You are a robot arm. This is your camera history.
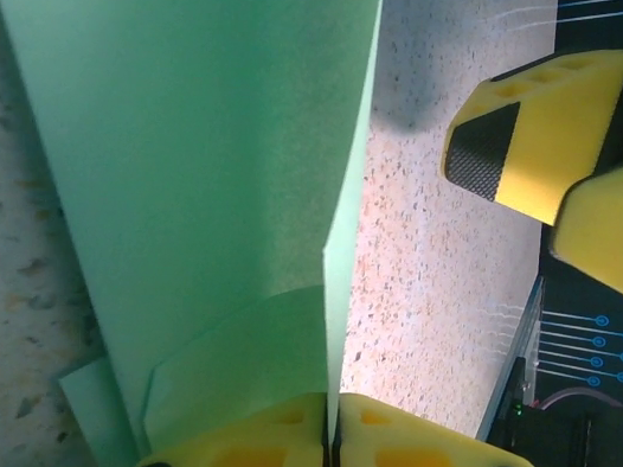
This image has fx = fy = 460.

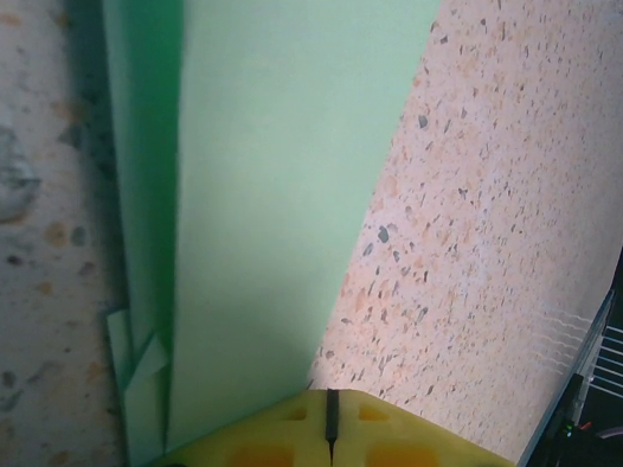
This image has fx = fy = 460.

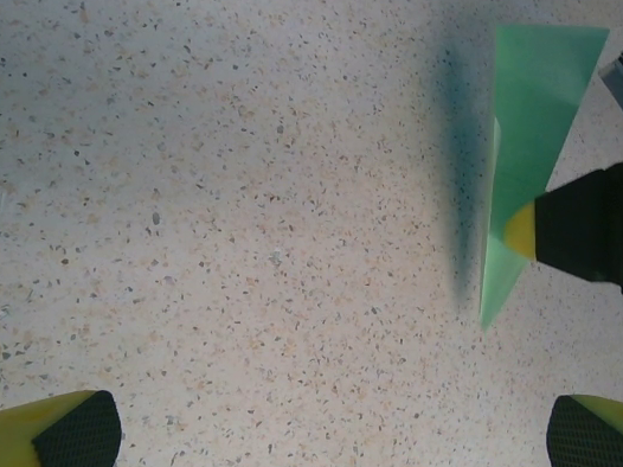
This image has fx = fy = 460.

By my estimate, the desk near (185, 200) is 22.0 cm from the camera.
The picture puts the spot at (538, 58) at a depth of 27.7 cm.
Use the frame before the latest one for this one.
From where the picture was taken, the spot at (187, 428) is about 6.8 cm away.
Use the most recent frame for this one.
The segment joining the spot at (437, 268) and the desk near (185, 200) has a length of 17.6 cm.
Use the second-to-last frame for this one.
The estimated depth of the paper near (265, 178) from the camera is 6.6 cm.
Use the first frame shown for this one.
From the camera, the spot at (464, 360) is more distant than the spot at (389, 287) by 12.7 cm.
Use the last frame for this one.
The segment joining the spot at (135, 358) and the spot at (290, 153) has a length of 13.1 cm.
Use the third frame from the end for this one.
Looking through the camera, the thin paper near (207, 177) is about 8.0 cm away.
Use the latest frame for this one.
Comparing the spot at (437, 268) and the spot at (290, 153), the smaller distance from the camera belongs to the spot at (290, 153).
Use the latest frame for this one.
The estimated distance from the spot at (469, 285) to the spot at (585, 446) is 26.0 cm.
